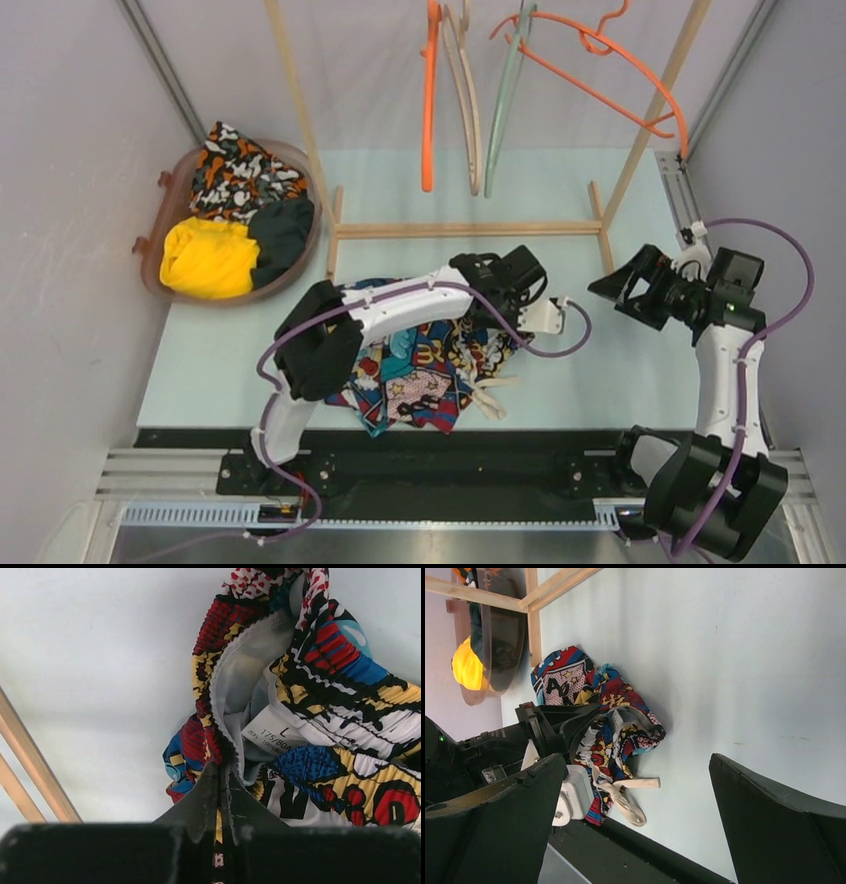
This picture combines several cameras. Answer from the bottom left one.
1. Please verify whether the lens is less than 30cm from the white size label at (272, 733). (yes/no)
yes
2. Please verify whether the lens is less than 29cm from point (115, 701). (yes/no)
yes
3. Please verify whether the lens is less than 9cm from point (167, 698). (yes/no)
no
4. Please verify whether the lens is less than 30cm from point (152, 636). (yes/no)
yes
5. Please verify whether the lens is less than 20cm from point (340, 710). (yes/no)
yes
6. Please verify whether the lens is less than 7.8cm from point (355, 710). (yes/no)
no
